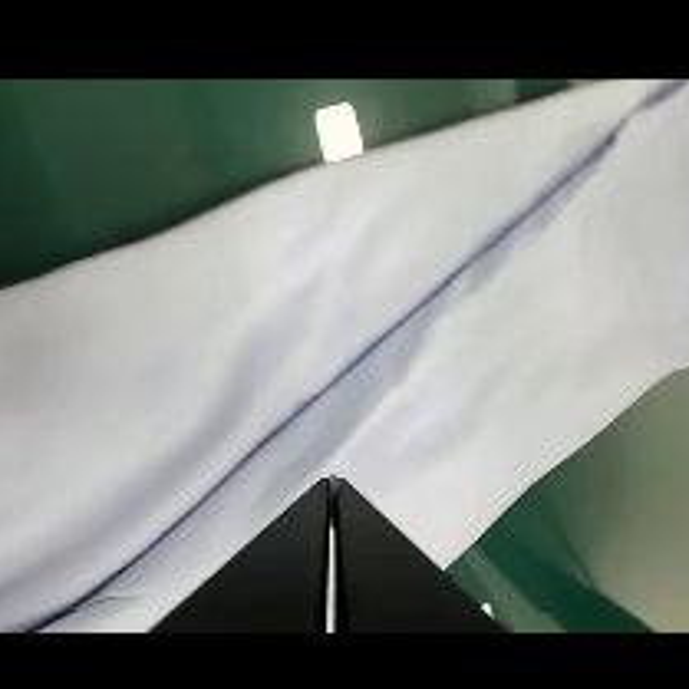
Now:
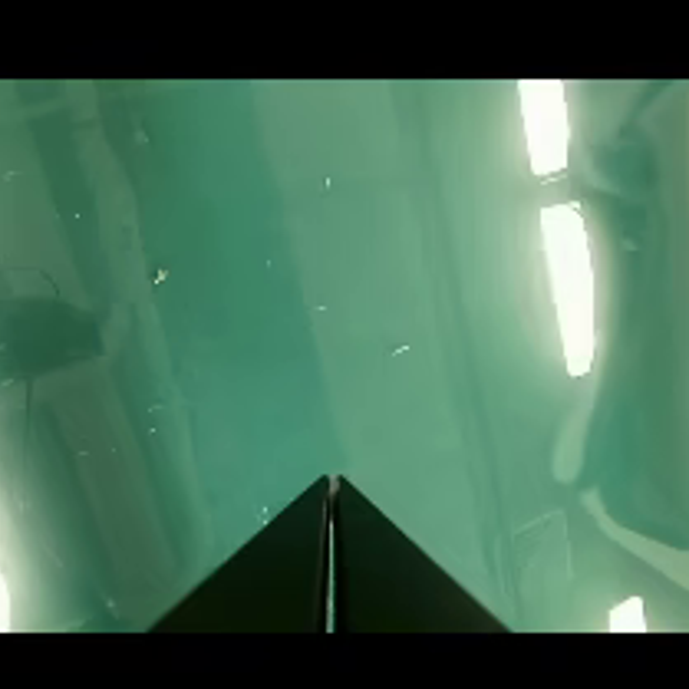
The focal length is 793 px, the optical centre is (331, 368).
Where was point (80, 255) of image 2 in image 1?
out of view
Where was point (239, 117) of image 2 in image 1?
out of view
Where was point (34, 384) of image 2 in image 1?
out of view
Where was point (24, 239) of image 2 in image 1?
out of view
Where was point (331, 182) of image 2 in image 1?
out of view
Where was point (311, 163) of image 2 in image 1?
out of view
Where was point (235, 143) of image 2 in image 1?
out of view
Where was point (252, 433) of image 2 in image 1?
out of view
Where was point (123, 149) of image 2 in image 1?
out of view
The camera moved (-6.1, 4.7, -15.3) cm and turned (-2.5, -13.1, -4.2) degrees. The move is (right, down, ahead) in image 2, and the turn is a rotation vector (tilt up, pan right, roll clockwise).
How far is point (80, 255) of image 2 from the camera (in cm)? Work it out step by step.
Match in image 1: out of view, so can't triangulate
Depth: about 36.8 cm
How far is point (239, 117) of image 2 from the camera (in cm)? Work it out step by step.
Match in image 1: out of view, so can't triangulate
Depth: about 37.9 cm
